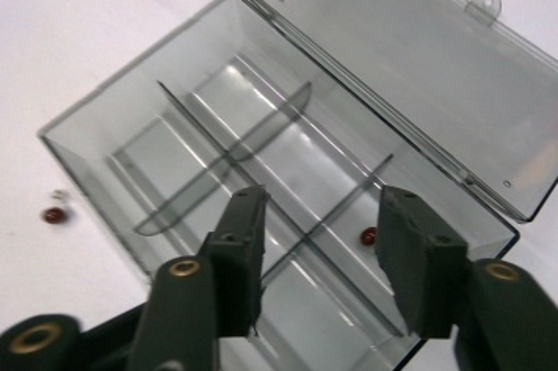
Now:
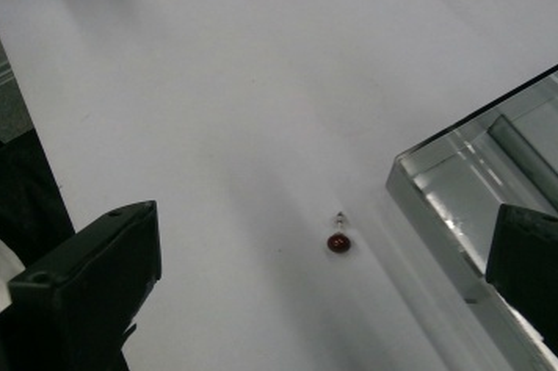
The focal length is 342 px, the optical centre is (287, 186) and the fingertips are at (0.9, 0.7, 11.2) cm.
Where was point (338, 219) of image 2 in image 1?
[54, 196]
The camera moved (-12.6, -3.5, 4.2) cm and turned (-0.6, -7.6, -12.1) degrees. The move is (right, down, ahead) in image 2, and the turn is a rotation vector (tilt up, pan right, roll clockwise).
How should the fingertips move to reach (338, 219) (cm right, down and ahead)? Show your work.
Match in image 1: (54, 196)
Lens distortion: small
Corrected for the turn = (54, 196) rotated by (0.6, 7.6, 12.1) degrees = (118, 151)
Shift in x = 118 - 338 = -220 px
Pixels from centre = 118 - 287 = -169 px
Depth = (focal length · move right - pixels from centre · move ahead) / shift = (342 · (-12.6) - (-169) · 4.2) / (-220) = (-4309.2 - (-709.8)) / (-220) = -3599.4 / (-220) = 16.4 cm
Right of the camera = (x - centre x) · depth / focal length = (338 - 287) · 16.4 / 342 = 2.4 cm
Down from the camera = (y - centre y) · depth / focal length = (219 - 186) · 16.4 / 342 = 1.6 cm
From the fingertips = (right, down, depth) - fingertips = (2.4, 1.6, 16.4) - (0.9, 0.7, 11.2) = (1.5, 0.9, 5.2) cm
If I closed now, would that point be between the fingertips? no
